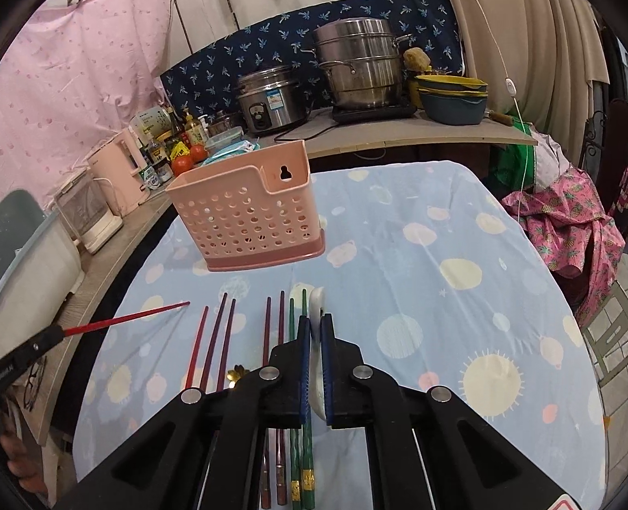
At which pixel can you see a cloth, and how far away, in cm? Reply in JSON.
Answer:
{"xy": [437, 240], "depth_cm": 30.8}

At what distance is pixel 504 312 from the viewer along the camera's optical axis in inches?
8.22

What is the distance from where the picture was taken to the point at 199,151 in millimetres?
856

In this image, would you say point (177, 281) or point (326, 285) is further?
point (177, 281)

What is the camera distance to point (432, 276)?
0.267 metres

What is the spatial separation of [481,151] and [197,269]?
84.2 centimetres

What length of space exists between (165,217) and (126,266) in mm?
189

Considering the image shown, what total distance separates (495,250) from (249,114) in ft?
2.931

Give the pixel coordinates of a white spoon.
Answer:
[317,309]

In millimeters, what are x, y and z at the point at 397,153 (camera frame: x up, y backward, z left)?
(280, -628, -230)

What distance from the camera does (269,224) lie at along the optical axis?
1.020 ft

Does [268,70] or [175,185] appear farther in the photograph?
[268,70]

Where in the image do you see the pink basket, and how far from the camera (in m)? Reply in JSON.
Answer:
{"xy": [249, 216], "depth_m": 0.301}

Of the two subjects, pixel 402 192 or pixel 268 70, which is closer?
pixel 402 192

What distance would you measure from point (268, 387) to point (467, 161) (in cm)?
84.5

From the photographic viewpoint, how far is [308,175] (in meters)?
0.298

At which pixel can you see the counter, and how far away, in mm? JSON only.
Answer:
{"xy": [396, 130], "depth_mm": 618}

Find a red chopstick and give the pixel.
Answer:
[127,317]

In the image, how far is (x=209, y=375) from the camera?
0.240 meters

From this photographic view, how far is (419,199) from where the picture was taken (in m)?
0.383

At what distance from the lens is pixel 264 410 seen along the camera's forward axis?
0.059 meters

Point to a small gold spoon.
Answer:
[237, 372]

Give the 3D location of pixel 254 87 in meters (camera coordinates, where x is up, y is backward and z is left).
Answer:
(0.606, -0.746, 0.215)
